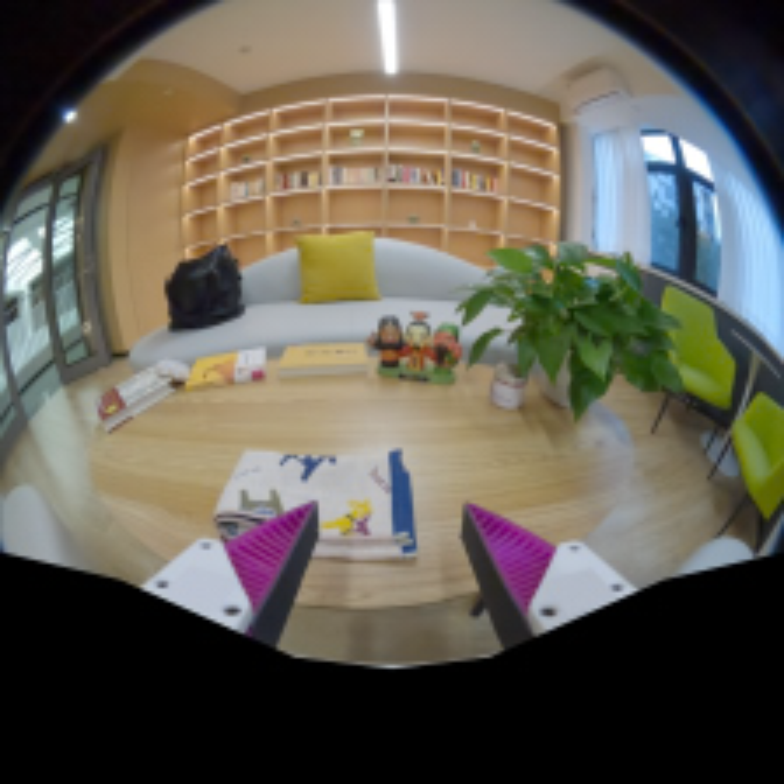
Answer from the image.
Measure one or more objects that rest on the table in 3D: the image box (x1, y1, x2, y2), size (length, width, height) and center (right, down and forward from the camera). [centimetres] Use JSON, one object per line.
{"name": "folded white printed cloth", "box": [214, 452, 416, 560], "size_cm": [23.6, 13.8, 3.9], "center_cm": [-9.4, 13.4, 35.3]}

